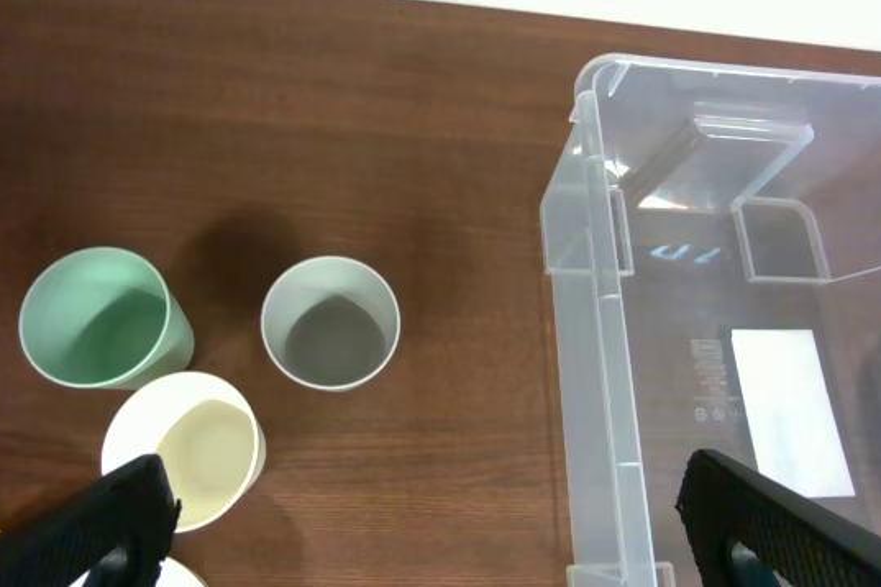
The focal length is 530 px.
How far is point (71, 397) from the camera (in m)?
0.349
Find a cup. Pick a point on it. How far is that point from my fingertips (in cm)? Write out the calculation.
Where the fingertips would meet: pixel (426, 481), depth ≈ 9.5 cm
Cup: pixel (105, 327), depth ≈ 35.1 cm
Ahead = object depth - fingertip depth = 35.1 - 9.5 = 25.6 cm
Right of the fingertips ≈ -21.6 cm
Down from the fingertips ≈ -1.1 cm
Distance = √(ahead² + right² + down²) = √(25.6² + (-21.6)² + (-1.1)²) = 33.5 cm
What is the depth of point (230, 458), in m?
0.339
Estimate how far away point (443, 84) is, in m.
0.466
